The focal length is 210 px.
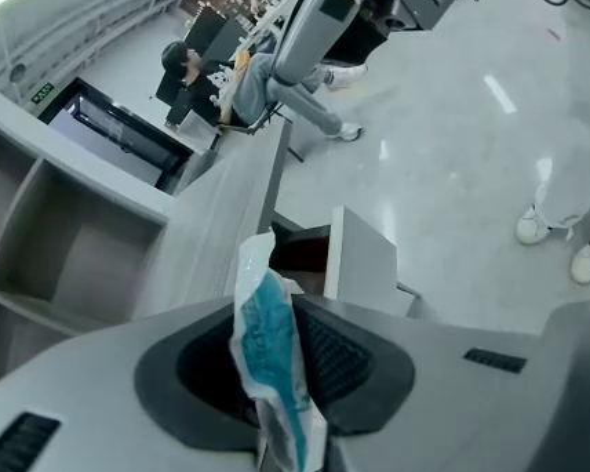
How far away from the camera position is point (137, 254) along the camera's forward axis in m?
0.42

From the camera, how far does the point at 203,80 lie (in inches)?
41.33

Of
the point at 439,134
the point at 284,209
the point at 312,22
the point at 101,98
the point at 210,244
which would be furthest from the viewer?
the point at 101,98

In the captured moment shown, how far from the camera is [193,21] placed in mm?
1227

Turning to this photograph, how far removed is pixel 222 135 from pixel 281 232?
353.4 cm

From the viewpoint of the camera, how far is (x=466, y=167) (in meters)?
0.71

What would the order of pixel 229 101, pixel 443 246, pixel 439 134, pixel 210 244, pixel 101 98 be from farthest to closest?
pixel 101 98
pixel 229 101
pixel 439 134
pixel 443 246
pixel 210 244

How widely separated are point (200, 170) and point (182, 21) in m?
3.42

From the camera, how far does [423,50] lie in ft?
3.06

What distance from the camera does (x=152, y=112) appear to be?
2.43 meters

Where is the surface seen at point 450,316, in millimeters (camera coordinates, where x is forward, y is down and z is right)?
(649, 301, 540)

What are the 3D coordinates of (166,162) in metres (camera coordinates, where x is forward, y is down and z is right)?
(3.037, -1.208, -2.226)

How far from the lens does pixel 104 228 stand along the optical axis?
0.37m

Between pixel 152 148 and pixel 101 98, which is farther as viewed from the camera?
pixel 152 148

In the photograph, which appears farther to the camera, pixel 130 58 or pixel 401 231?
pixel 130 58

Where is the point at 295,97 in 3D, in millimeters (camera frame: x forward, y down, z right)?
(1032, -795, 15)

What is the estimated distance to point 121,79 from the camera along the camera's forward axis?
199.4 cm

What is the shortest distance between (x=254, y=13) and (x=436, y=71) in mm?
1759

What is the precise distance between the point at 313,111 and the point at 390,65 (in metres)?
0.74

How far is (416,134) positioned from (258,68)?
0.92 meters

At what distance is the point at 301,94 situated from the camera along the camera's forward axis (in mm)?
1040

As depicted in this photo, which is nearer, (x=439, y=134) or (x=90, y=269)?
(x=90, y=269)

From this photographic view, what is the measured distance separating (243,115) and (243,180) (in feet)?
3.83
